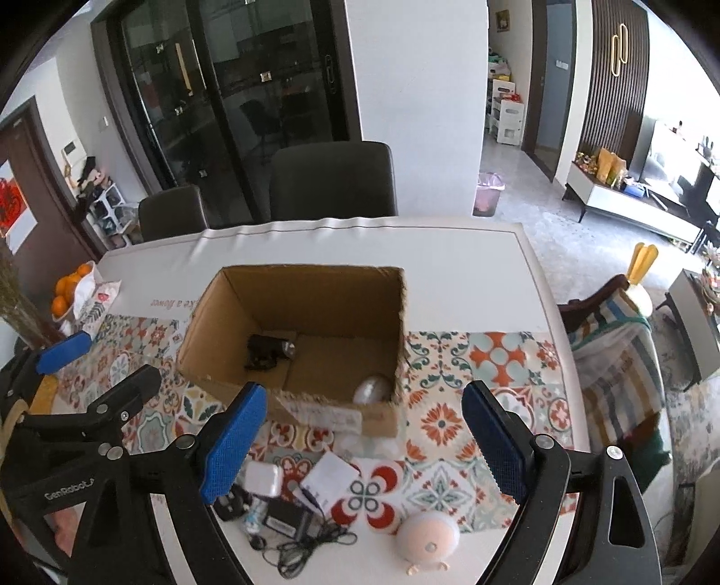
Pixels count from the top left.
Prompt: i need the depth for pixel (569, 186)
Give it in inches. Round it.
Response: 69

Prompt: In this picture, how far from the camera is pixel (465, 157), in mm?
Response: 1184

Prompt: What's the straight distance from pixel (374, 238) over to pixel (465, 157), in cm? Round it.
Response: 101

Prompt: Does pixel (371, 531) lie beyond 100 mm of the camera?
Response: yes

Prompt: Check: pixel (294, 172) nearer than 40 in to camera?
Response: yes

